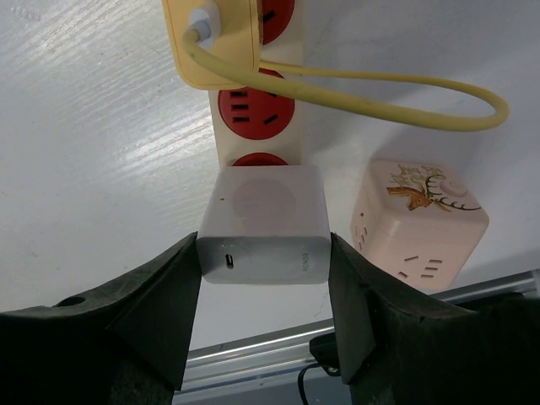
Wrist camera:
Measured against the red socket, the pink cube adapter falls to the right in the image.
In this photo, the way the pink cube adapter must go, left or right, to reach the white charger block near 263,224 is left.
The white charger block near 263,224 is the target; the vertical direction the red socket needs to travel in the image is down.
In image terms, the vertical direction the pink cube adapter must move to reach the red socket is up.
